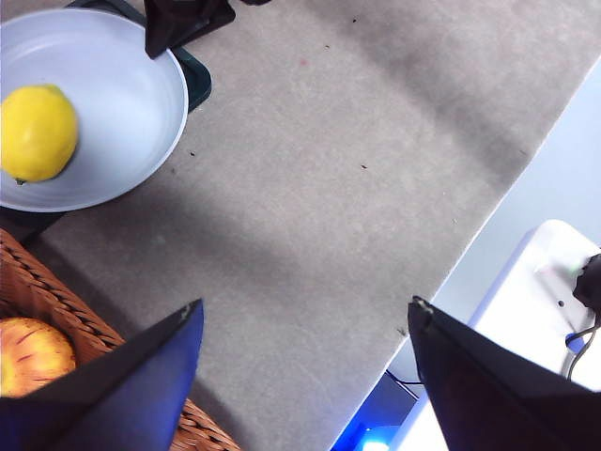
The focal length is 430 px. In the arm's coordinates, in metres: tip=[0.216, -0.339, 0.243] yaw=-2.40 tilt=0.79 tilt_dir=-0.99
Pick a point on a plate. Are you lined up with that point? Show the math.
Plate: at (114, 113)
Going straight down, the gripper lands at: (264, 377)
Error right in the picture ≈ -0.147 m
Error up in the picture ≈ 0.231 m
Picture right, in the arm's axes = (cos(yaw), sin(yaw)) = (cos(-2.40), sin(-2.40)) = (-0.737, -0.675)
Picture up, in the arm's axes = (-sin(yaw), cos(yaw)) = (0.675, -0.737)
Move = error right × picture right + error up × picture up = -0.147 × (-0.737, -0.675) + 0.231 × (0.675, -0.737) = (0.264, -0.071) m
Target = tip + move = (0.216, -0.339) + (0.264, -0.071) = (0.480, -0.410) m
Length of the move = √(0.264² + (-0.071)²) = 0.273 m
Lined up (within 0.02 m)? 0.273 ≥ 0.02, so no
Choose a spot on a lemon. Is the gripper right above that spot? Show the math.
Lemon: at (37, 132)
Going straight down, the gripper lands at: (264, 377)
Error right in the picture ≈ -0.183 m
Error up in the picture ≈ 0.173 m
Picture right, in the arm's axes = (cos(yaw), sin(yaw)) = (cos(-2.40), sin(-2.40)) = (-0.737, -0.675)
Picture up, in the arm's axes = (-sin(yaw), cos(yaw)) = (0.675, -0.737)
Move = error right × picture right + error up × picture up = -0.183 × (-0.737, -0.675) + 0.173 × (0.675, -0.737) = (0.252, -0.004) m
Target = tip + move = (0.216, -0.339) + (0.252, -0.004) = (0.468, -0.343) m
Length of the move = √(0.252² + (-0.004)²) = 0.252 m
Lined up (within 0.02 m)? 0.252 ≥ 0.02, so no
